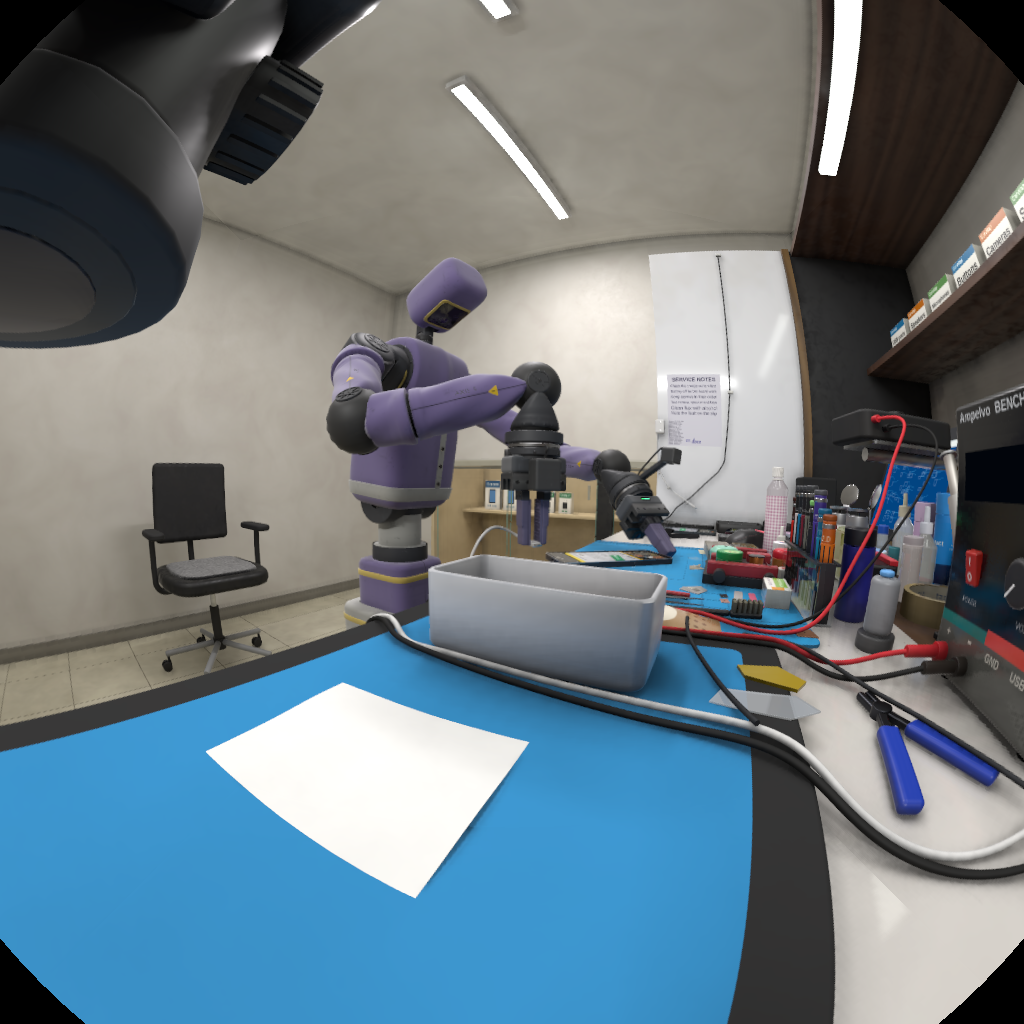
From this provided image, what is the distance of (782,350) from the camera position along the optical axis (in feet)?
2.790

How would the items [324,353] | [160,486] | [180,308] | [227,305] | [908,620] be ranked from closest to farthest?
[908,620] → [160,486] → [180,308] → [227,305] → [324,353]

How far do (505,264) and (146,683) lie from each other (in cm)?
345.6

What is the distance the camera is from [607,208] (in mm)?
1907

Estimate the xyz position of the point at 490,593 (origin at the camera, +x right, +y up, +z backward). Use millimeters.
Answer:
(-10, -39, -190)

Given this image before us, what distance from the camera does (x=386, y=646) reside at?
208 millimetres

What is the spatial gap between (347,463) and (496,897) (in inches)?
126.78

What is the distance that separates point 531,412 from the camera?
44.0 centimetres

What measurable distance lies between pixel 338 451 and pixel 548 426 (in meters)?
2.825

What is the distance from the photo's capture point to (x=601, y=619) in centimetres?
16.5

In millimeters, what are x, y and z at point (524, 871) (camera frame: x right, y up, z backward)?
(3, -87, -70)

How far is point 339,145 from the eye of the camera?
1.279 m

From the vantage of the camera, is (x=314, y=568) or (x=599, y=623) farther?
(x=314, y=568)

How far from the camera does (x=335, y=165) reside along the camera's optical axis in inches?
56.23

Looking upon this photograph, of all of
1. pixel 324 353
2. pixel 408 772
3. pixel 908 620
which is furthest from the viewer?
pixel 324 353

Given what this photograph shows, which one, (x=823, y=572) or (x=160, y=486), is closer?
(x=823, y=572)

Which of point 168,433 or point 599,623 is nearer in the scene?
point 599,623

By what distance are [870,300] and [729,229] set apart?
1743 millimetres

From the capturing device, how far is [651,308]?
7.291ft

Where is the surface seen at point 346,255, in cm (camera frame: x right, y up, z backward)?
(-124.4, 192.8, -241.5)

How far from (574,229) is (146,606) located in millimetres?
3526

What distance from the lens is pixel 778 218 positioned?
5.254 feet

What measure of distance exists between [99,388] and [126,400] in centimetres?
19.1
